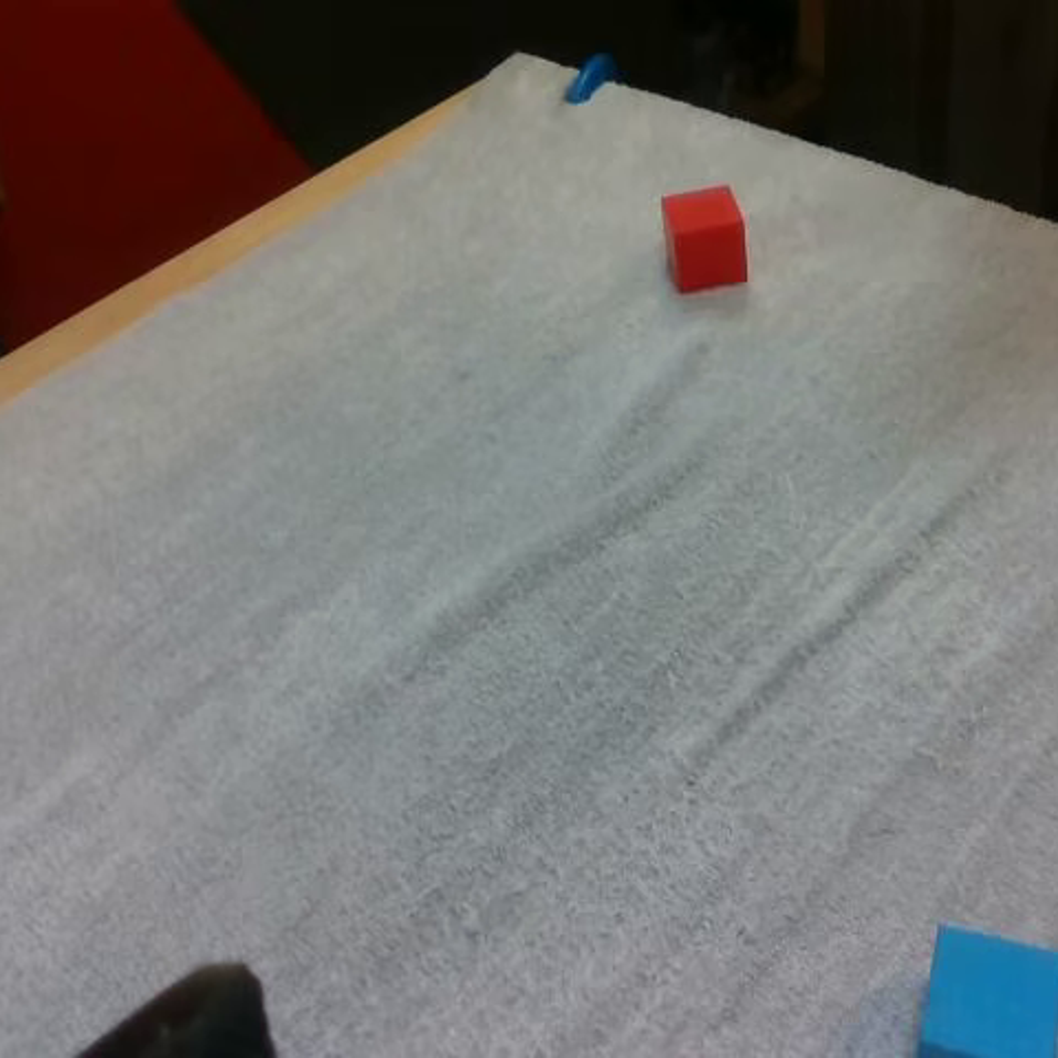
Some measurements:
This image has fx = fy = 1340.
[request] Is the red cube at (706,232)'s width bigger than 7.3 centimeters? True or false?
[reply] False
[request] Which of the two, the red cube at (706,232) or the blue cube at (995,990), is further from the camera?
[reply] The red cube
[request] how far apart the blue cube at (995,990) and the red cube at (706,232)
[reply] 0.382 meters
